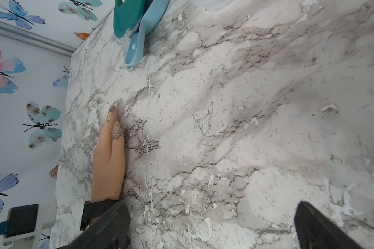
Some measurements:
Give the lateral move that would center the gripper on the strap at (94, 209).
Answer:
175 millimetres to the left, more or less.
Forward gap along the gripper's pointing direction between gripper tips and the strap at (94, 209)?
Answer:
115 millimetres more.
